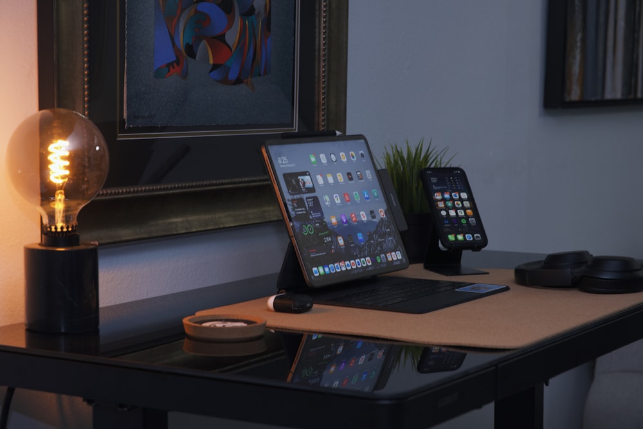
Query: What's the distance to the smartphone from the camera position?
Result: 2.25 metres
Query: the depth at the black planter pot?
Result: 2.29 metres
Query: Does the black keyboard or the surface at x=476, y=172 sit farther from the camera?
Result: the surface at x=476, y=172
Query: How far away from the viewer does the headphone ear cup @ x=552, y=269 sit?
Result: 2.03 metres
Query: What depth would a depth sensor at the camera report for the tablet?
Result: 2.04 metres
Query: For the log: distance between the tablet @ x=334, y=208 and the black planter pot @ x=416, y=236?
Result: 0.29 metres
Query: Okay, the surface at x=478, y=354 versus the phone stand @ x=445, y=258: which one's closer to the camera?
Result: the surface at x=478, y=354
Query: Distance between the phone stand @ x=445, y=258 and the headphone ear cup @ x=552, y=269 please
Result: 0.25 metres
